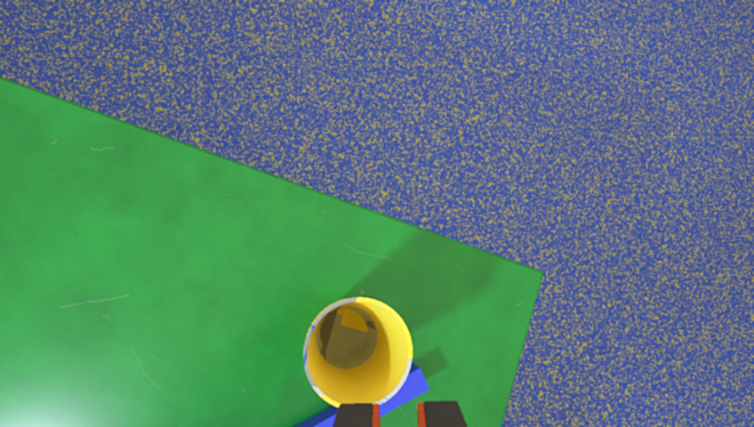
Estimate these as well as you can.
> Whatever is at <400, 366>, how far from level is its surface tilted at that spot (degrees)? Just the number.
86
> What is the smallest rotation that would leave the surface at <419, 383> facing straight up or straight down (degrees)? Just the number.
0
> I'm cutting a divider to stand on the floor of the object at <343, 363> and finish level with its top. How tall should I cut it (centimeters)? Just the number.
8.8
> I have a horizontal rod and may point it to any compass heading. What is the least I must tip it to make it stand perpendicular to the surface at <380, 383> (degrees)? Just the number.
5
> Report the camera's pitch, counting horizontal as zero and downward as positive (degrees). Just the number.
79
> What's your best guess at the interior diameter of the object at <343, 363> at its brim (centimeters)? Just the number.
5.6
